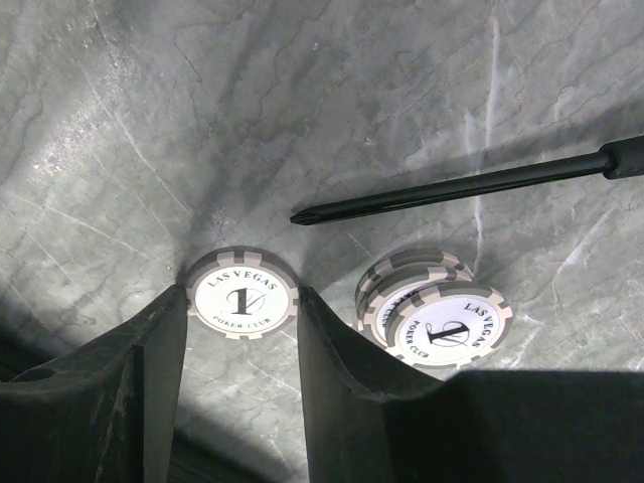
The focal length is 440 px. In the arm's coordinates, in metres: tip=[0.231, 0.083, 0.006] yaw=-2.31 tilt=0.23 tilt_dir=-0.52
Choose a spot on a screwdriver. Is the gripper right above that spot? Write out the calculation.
Screwdriver: at (643, 155)
Where the gripper would land: (241, 294)
Offset right in the picture ≈ 0.100 m
Offset up in the picture ≈ 0.058 m
Picture right, in the arm's axes = (cos(yaw), sin(yaw)) = (cos(-2.31), sin(-2.31)) = (-0.674, -0.739)
Picture up, in the arm's axes = (-sin(yaw), cos(yaw)) = (0.739, -0.674)
Move = offset right × picture right + offset up × picture up = 0.100 × (-0.674, -0.739) + 0.058 × (0.739, -0.674) = (-0.025, -0.113) m
Goal = tip + move = (0.231, 0.083) + (-0.025, -0.113) = (0.206, -0.030) m
Distance to move = √((-0.025)² + (-0.113)²) = 0.116 m
Lined up (within 0.02 m)? 0.116 ≥ 0.02, so no
